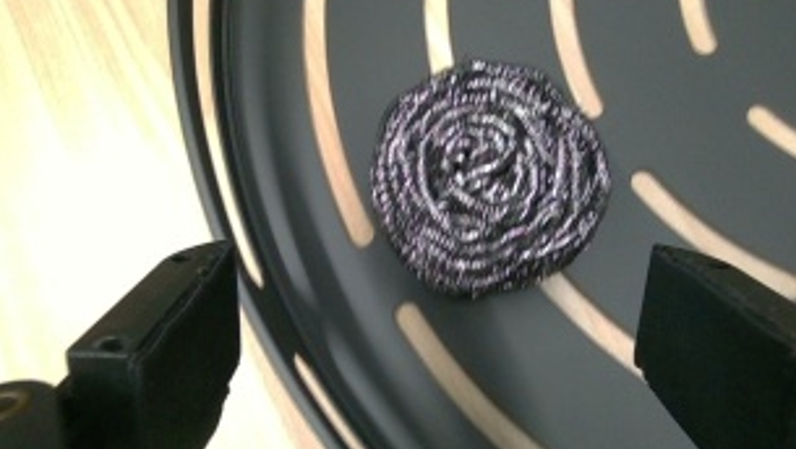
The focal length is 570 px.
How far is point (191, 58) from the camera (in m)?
0.15
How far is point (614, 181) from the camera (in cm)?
16.7
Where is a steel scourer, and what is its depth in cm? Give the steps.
Position in the image: (489, 176)
Opposite edges: (382, 229), (590, 125)
Span in pixels = √((590 − 382)² + (229 − 125)²) = 233 px
True span ≈ 5.5 cm
Distance = focal length × true span ÷ span in pixels = 570 × 5.5 ÷ 233 = 13.5 cm
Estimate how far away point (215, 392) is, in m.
0.09
